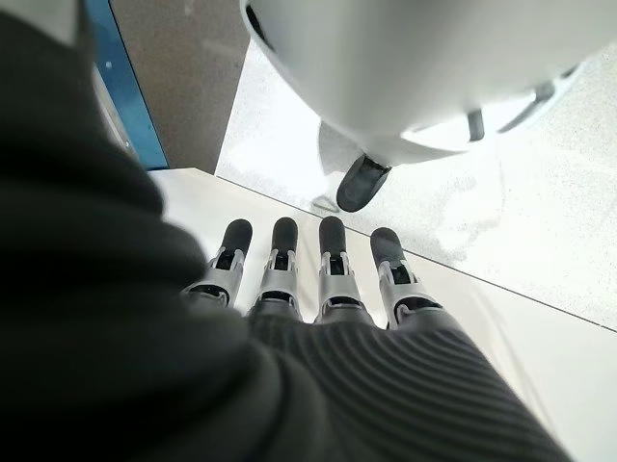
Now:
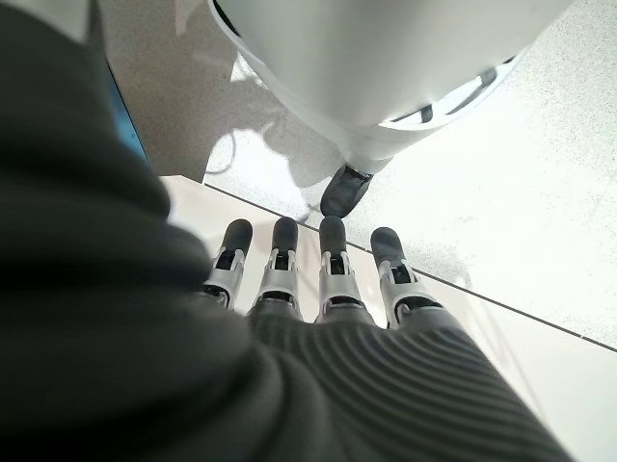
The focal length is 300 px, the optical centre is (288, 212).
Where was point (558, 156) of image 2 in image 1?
[582, 144]
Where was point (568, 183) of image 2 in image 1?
[591, 171]
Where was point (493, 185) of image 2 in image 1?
[515, 174]
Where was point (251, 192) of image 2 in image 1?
[264, 185]
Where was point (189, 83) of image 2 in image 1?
[199, 72]
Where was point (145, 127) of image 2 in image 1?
[154, 118]
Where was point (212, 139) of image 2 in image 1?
[224, 130]
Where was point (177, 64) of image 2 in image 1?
[187, 52]
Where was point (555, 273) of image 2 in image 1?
[576, 263]
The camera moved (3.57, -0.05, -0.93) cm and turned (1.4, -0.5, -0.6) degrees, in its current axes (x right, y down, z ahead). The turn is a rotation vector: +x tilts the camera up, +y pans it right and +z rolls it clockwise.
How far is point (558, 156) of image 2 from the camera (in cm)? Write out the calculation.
Same point in image 1: (582, 144)
Lens distortion: too large to triangulate
Depth by eye: about 48.4 cm
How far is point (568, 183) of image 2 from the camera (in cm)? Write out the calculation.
Same point in image 1: (591, 171)
Lens distortion: too large to triangulate
Depth by eye: about 49.0 cm
